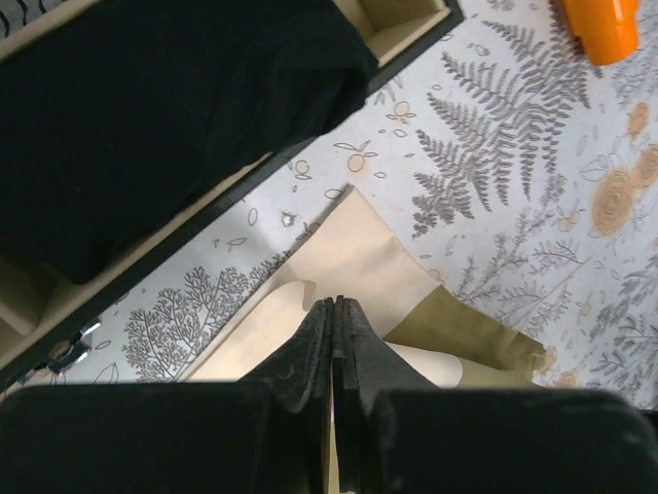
does the point at (562, 312) exceed 62 cm in distance from the camera
True or false?
=> False
I want to know how far the point at (599, 65) is from the camera. In cm, please. Reply in plain English.
=> 23.3 cm from the camera.
Depth-wise, the point at (60, 288) or the point at (623, 289): which comes first? Reply in plain English.
=> That would be the point at (60, 288).
How much is the distance from the point at (60, 288) to the point at (562, 312), in cm? Reply in plain English.
=> Looks like 29.5 cm.
I want the one farther from the camera, the point at (94, 280) or the point at (507, 249). Reply in plain English.
=> The point at (507, 249), by depth.
Report the depth value at the point at (151, 127). In cm, please. Reply in plain English.
=> Maybe 10.7 cm.
